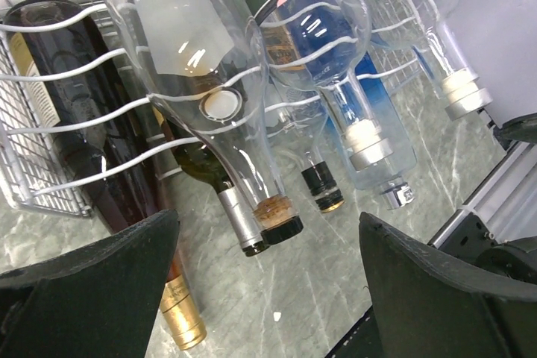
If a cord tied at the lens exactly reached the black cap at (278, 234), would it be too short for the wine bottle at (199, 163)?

yes

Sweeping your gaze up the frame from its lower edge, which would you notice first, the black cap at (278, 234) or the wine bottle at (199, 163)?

the black cap

